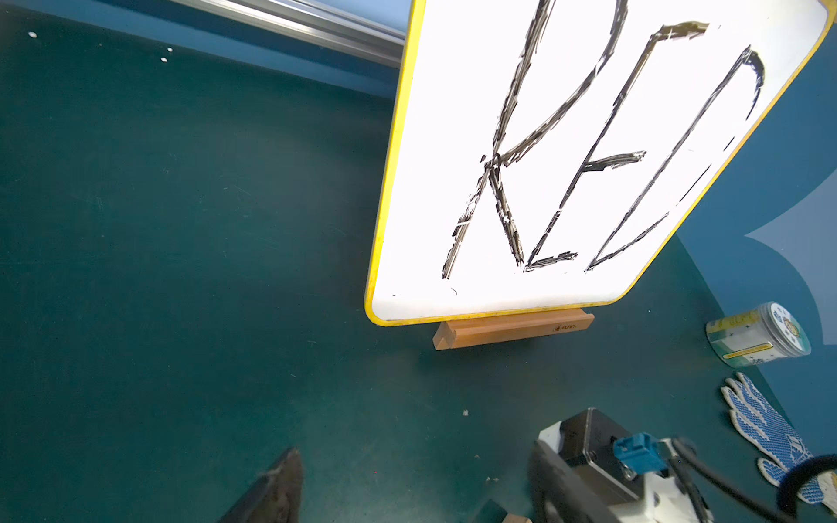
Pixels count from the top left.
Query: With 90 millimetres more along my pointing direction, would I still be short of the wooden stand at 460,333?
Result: yes
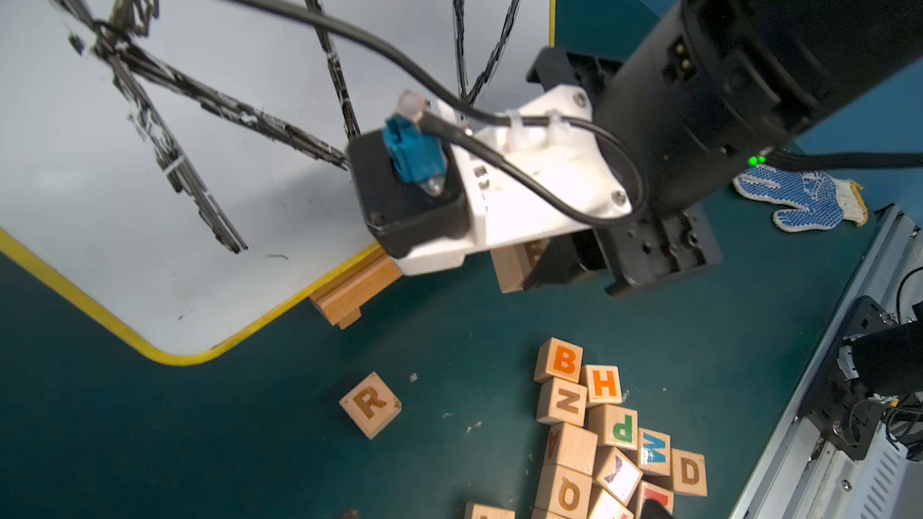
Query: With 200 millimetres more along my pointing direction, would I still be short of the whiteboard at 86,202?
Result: no
